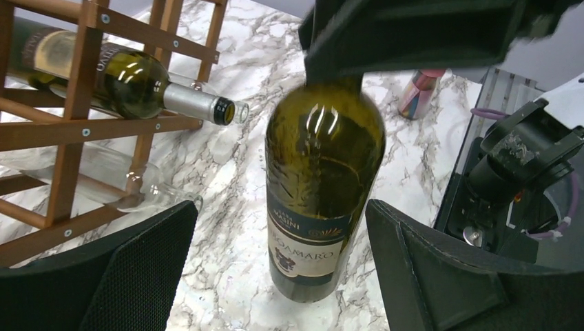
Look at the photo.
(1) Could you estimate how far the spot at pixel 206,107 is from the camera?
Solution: Close to 29.9 centimeters.
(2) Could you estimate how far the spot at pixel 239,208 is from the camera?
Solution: Close to 41.0 centimeters.
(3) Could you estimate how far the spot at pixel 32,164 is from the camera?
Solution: Close to 34.5 centimeters.
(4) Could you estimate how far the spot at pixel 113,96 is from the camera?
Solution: Close to 30.2 centimeters.
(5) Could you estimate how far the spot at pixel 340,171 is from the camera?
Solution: Close to 16.0 centimeters.
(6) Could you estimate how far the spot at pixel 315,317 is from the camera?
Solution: Close to 33.8 centimeters.
